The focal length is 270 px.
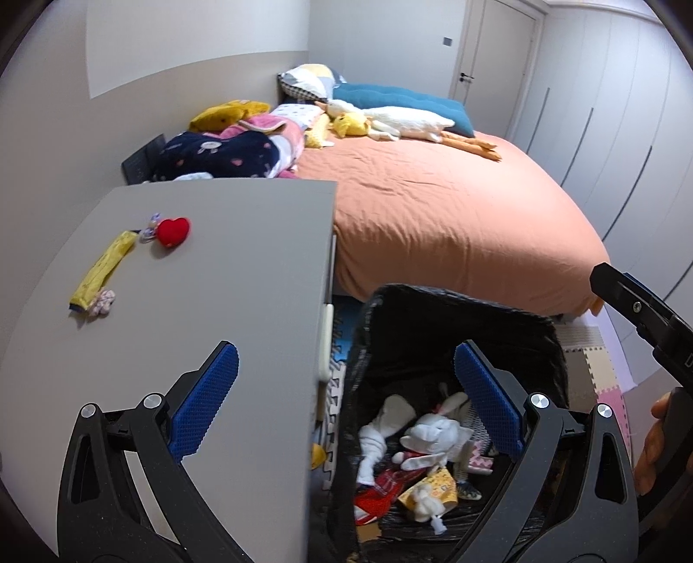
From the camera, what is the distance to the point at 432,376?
1.589 ft

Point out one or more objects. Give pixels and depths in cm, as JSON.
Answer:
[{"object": "grey worktop", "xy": [243, 277], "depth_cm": 26.5}, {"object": "yellow wrapper", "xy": [438, 483], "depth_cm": 34.1}, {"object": "red scrap", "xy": [381, 490], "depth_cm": 30.8}, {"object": "orange bed", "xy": [451, 217], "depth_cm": 90.0}]

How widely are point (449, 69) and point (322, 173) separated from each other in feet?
7.837

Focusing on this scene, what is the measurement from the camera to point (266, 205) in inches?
13.87

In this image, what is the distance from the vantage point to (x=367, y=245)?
2.765 ft

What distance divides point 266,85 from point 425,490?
175.6 cm

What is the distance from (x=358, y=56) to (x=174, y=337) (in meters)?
2.913

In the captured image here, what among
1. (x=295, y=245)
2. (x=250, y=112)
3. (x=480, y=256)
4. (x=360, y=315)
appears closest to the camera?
(x=295, y=245)

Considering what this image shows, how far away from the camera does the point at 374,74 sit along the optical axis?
2.160 meters

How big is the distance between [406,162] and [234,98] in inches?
32.41

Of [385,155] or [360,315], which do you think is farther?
[385,155]

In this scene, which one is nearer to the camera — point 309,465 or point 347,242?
point 309,465

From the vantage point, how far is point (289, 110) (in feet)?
4.313

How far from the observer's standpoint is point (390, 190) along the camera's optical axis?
96.3 centimetres

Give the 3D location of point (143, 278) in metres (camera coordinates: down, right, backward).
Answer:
(0.003, -0.242, -0.248)

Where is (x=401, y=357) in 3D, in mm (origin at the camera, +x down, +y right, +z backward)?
(143, 93, -449)

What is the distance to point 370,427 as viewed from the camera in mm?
401

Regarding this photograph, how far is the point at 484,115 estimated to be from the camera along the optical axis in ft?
7.853
